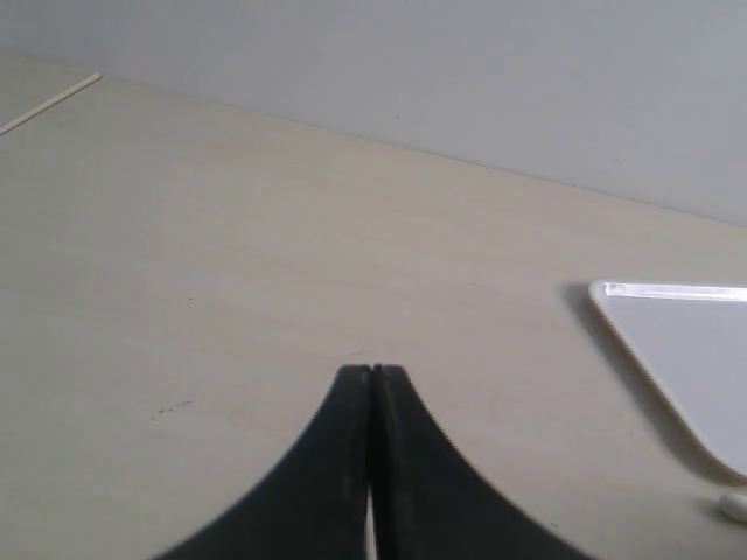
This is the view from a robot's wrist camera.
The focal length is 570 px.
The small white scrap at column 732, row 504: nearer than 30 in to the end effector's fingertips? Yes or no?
yes
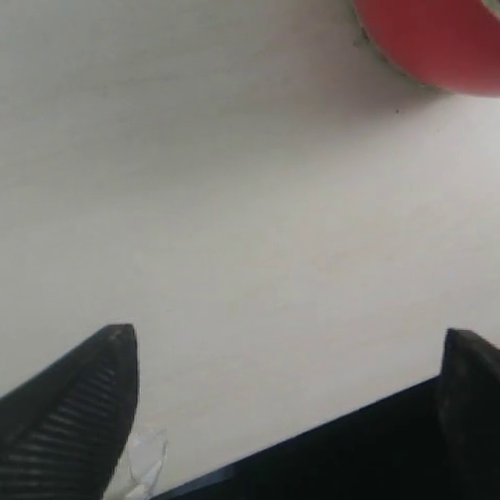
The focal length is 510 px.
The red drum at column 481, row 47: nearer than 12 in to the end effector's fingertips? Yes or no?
yes
